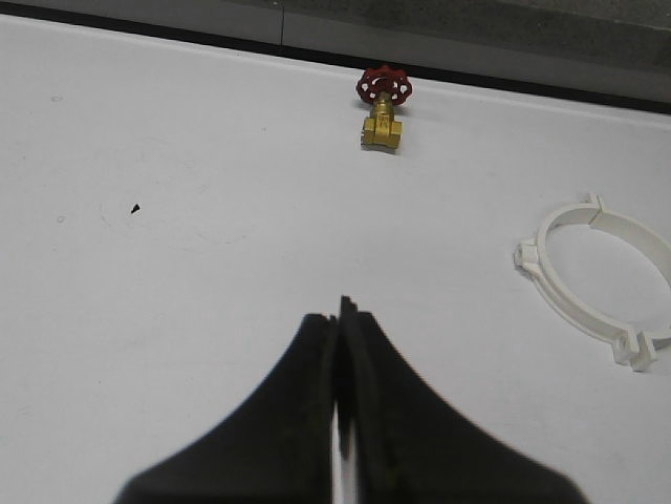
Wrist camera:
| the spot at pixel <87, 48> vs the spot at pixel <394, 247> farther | the spot at pixel <87, 48> |
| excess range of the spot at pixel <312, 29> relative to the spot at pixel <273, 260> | 147mm |
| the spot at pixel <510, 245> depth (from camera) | 423mm |
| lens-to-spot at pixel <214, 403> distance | 312mm |
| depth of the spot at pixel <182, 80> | 499mm |
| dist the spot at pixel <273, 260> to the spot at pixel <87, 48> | 308mm |
